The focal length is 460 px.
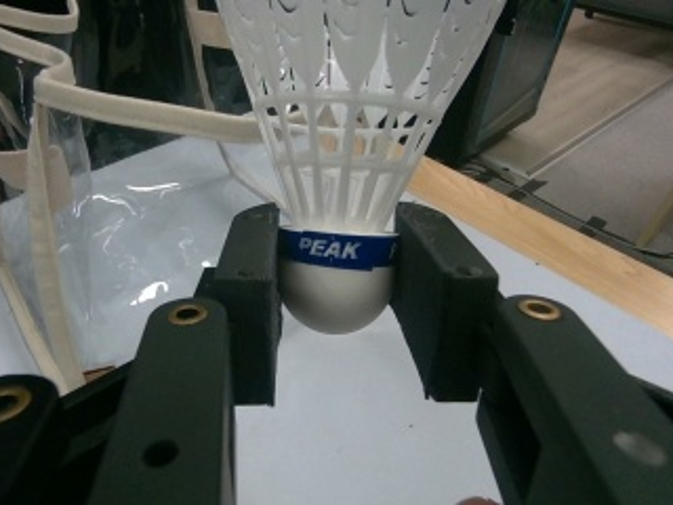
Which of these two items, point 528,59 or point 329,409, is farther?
point 528,59

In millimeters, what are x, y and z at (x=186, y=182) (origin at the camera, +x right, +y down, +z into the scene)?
(-159, -74, 473)

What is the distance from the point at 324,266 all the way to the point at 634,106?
9.433 ft

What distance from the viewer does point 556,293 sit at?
39.1 centimetres

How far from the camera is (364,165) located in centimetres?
9.1

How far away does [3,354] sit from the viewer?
1.034 feet

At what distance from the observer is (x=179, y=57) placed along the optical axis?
1.284 ft

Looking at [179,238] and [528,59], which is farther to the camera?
[528,59]

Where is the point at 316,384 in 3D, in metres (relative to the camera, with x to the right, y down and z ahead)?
(-0.014, 0.091, 0.315)

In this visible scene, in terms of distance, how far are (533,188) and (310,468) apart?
178.4 centimetres

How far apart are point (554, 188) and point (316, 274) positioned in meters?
1.957

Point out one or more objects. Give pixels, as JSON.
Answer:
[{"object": "white shuttlecock", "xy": [343, 158]}]

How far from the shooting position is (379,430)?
29.5cm

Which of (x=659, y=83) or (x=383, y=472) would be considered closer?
(x=383, y=472)

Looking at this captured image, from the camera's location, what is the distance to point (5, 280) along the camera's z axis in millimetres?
359

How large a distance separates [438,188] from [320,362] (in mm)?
277

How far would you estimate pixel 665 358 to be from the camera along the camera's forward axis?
0.351 m

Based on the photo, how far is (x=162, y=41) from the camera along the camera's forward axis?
380 millimetres
